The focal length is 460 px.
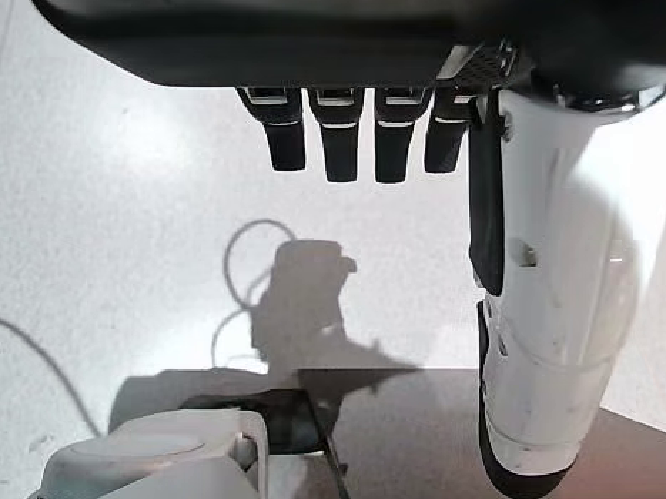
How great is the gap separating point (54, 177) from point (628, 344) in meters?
0.741

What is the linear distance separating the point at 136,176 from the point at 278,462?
1.183 ft

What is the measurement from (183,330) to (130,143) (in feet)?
0.767

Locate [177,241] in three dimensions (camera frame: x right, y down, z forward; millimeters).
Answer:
(-178, -10, 553)

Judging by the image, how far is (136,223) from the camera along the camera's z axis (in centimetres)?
55.2

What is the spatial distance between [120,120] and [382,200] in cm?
33.7

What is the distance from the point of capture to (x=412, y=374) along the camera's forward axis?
55.1 cm

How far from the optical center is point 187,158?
57.6 cm

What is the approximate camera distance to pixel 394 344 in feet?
1.835

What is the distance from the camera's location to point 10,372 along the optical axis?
508 millimetres

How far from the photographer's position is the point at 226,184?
57.6cm

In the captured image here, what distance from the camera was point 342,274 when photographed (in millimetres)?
571

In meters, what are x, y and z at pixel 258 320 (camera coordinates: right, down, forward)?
(-0.083, 0.079, 0.546)

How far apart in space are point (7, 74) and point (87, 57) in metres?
0.089

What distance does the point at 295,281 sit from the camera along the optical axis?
0.561m

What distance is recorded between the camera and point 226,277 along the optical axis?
551 mm

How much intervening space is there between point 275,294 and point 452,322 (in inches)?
8.62

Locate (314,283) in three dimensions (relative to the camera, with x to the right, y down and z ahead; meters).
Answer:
(-0.022, 0.039, 0.564)
